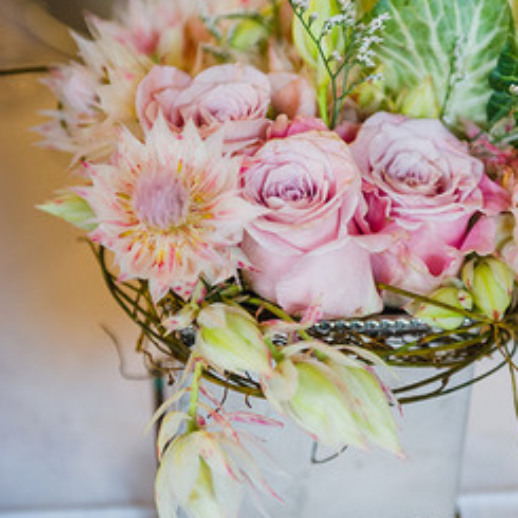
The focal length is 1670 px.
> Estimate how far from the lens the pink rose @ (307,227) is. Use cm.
The pink rose @ (307,227) sits about 51.7 centimetres away.
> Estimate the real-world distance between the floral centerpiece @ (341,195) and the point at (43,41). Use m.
Close to 0.358 metres.
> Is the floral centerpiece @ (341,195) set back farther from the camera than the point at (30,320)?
No.
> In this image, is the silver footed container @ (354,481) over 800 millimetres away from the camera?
No.
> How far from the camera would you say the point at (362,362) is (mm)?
Its depth is about 544 millimetres.
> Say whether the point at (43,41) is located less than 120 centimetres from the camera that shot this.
Yes.
